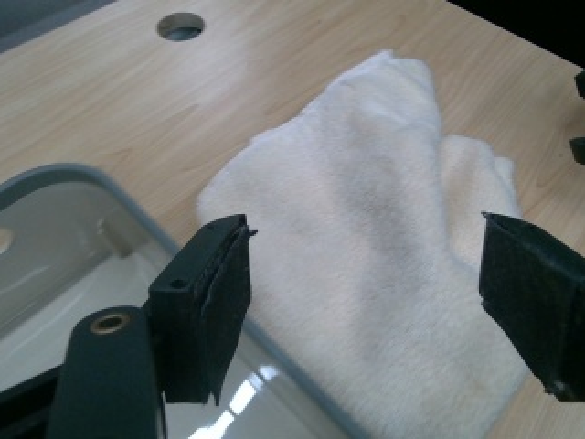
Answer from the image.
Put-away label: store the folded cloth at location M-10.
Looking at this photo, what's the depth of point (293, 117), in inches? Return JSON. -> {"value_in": 14.3}
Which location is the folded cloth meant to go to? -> Location M-10
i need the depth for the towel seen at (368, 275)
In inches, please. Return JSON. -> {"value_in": 10.7}
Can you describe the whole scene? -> A soft, off-white towel is folded loosely on a light wood-look table with a round hole in it. A grey-rimmed plastic container sits at the lower left. Black gripper fingers reach into view from both sides.
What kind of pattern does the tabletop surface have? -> It has a light wood-grain pattern.
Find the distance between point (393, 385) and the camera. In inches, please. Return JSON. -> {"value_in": 9.1}
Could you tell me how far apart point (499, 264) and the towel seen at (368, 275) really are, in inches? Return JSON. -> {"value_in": 7.2}
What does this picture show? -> A cream-coloured towel lies on a light wooden table beside a grey plastic container, with black gripper fingers in front.
